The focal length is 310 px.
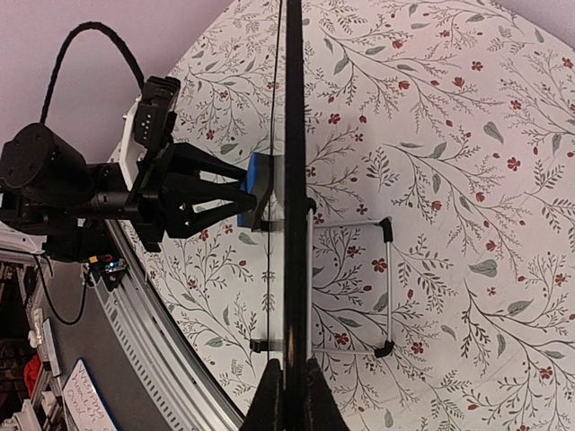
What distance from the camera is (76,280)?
583 mm

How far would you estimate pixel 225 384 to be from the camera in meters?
0.38

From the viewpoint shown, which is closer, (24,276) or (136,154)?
(136,154)

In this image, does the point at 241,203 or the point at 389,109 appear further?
the point at 389,109

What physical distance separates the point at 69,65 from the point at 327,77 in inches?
20.09

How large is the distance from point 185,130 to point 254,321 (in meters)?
0.34

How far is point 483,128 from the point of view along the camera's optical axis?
306mm

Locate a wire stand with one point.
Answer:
[384,287]

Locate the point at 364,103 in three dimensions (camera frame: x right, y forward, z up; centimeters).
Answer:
(9.9, 37.8, 14.5)

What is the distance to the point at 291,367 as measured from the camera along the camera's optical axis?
2.81 inches

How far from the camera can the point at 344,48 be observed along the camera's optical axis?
40.7cm

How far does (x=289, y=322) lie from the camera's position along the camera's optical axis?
0.244 feet

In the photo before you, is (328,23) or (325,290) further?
(328,23)

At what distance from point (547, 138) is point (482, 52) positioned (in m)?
0.15

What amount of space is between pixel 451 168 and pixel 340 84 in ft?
0.62

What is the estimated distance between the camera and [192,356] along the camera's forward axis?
0.41m

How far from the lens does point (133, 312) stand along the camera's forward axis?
0.48 m

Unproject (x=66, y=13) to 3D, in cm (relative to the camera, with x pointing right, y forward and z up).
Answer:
(-41.3, 37.8, 37.2)

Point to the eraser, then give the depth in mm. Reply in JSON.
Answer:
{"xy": [260, 184], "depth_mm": 255}
